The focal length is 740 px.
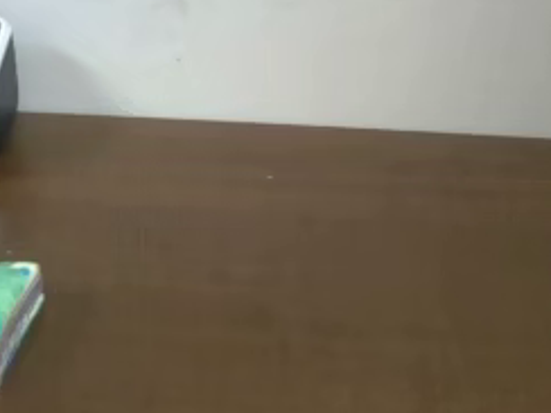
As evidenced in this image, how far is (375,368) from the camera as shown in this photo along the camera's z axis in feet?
1.210

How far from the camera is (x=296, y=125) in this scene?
63.4cm

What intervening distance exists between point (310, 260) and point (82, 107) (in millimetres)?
286

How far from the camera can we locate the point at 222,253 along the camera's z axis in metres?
0.453

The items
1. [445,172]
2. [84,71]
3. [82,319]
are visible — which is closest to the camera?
[82,319]

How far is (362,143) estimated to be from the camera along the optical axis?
1.995 feet

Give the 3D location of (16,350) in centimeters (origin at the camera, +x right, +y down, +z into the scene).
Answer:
(-13.0, 7.3, 36.2)

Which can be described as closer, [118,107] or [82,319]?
[82,319]

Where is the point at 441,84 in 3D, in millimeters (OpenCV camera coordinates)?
(137, -101, 614)

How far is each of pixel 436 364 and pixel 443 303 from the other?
0.055 m

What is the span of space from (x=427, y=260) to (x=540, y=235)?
8.8cm

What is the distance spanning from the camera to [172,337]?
381 mm

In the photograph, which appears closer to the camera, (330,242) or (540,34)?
(330,242)

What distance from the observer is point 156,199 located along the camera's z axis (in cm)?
50.6

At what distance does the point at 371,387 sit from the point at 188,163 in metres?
0.260

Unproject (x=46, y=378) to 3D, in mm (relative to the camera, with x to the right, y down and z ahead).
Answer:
(-111, 83, 348)

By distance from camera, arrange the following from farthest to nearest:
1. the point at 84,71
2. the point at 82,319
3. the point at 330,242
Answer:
the point at 84,71
the point at 330,242
the point at 82,319

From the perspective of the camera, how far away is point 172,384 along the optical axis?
0.350 metres

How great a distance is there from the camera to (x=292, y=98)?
0.622 meters

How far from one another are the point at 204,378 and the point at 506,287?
0.635ft

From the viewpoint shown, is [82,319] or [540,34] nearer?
[82,319]

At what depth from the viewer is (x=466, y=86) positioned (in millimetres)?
614

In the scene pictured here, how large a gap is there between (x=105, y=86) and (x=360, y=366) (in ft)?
1.193
